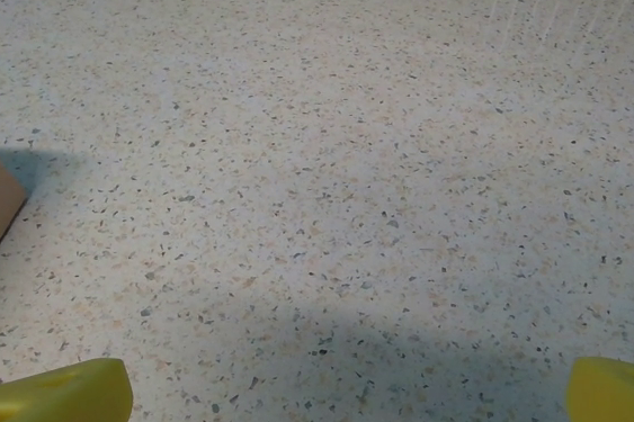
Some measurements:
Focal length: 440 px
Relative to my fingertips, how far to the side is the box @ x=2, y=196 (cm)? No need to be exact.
Left 16 cm
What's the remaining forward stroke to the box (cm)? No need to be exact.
About 11 cm
